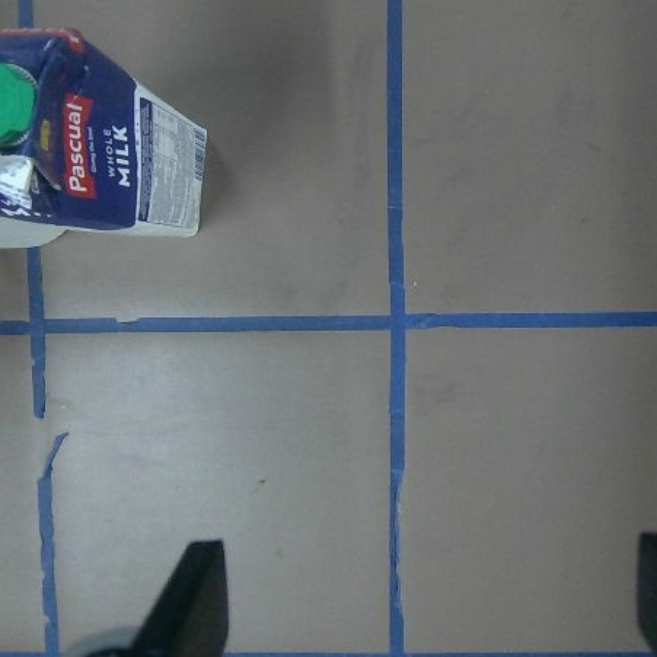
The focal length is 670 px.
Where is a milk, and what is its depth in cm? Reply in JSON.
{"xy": [69, 155], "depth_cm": 28.1}
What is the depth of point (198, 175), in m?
0.43
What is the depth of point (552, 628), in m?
0.47
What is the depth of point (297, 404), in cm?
46.1
